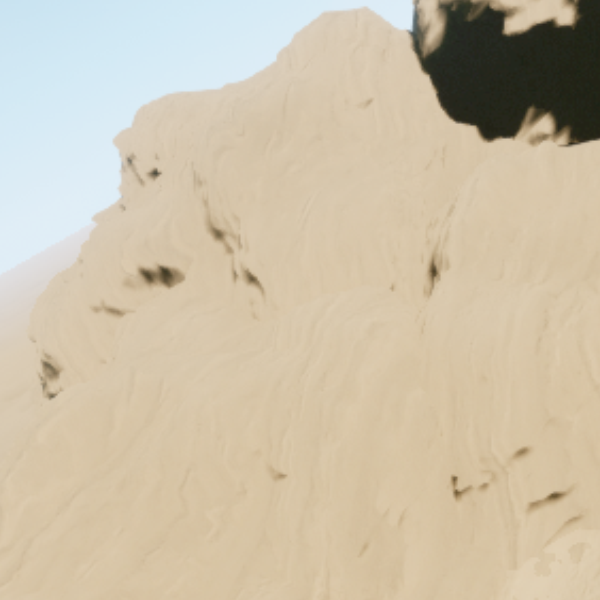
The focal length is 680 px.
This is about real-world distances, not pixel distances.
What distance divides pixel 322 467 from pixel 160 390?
1041 centimetres

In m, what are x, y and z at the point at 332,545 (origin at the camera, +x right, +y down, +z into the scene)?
(1.57, 10.53, 30.54)

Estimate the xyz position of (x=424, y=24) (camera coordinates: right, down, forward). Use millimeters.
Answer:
(9594, -21149, 49808)

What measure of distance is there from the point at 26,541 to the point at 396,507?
16811 mm

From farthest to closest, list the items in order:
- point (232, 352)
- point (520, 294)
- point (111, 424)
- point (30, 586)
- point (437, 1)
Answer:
point (437, 1), point (232, 352), point (111, 424), point (520, 294), point (30, 586)

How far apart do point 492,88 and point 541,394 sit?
27.9 metres

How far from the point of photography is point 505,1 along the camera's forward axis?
43.8 m

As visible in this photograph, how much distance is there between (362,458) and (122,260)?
26456 millimetres

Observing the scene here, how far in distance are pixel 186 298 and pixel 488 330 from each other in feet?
75.4

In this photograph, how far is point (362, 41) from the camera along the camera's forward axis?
5322 centimetres

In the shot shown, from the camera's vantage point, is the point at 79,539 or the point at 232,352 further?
the point at 232,352

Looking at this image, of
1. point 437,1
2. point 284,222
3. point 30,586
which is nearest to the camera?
point 30,586

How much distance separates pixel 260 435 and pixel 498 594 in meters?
13.1

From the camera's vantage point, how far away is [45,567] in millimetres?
31830

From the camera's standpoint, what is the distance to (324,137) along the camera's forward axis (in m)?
50.0

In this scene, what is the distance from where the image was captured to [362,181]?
148 feet

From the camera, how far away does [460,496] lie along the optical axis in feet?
111

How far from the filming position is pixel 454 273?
38.1 meters

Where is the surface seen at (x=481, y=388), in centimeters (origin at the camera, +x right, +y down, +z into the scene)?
(896, 417, 3298)

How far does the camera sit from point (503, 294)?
3489cm

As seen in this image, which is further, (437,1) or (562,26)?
(437,1)

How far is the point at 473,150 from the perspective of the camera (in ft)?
168

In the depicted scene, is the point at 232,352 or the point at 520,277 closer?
the point at 520,277
